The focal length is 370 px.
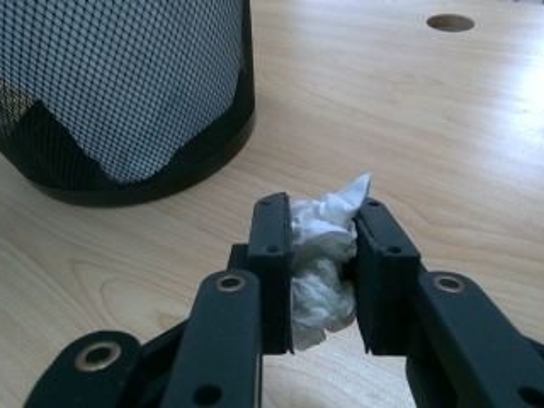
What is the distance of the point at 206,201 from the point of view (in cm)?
24.4

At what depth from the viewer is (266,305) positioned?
7.8 cm

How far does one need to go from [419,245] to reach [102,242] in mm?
187

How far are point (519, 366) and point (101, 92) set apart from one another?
0.212 m

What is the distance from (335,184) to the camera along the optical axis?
0.794 ft

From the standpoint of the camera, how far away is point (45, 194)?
0.858ft

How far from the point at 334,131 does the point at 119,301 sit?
18.7cm

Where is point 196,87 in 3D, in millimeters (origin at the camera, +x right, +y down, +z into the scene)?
(-46, -71, 227)

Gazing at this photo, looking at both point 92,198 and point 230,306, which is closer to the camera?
point 230,306

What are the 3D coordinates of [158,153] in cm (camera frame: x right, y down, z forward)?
(-7.2, -3.2, 23.8)

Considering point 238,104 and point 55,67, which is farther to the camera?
point 238,104

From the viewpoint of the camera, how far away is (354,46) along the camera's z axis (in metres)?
0.377

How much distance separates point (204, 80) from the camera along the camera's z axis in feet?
0.750

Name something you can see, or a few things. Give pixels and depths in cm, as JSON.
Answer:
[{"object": "crumpled tissue", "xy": [320, 255], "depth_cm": 9.3}]

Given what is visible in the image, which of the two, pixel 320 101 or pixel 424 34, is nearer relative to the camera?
pixel 320 101

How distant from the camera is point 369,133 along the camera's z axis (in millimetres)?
276

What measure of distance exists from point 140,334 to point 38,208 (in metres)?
0.133

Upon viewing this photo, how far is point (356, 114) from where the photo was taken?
0.294m
